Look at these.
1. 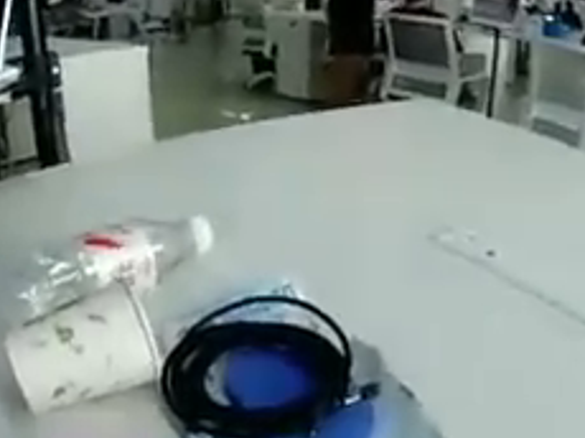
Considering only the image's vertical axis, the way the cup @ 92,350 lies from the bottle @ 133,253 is down.
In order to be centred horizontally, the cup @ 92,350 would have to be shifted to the right.
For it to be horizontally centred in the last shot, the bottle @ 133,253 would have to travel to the right.
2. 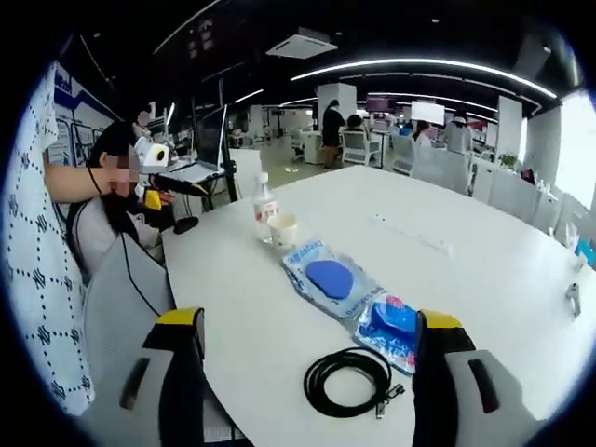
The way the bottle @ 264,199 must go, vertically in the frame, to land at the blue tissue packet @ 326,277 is down.
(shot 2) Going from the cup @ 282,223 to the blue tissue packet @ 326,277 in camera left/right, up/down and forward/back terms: 9.5 centimetres to the right, 10.6 centimetres down and 7.7 centimetres back.
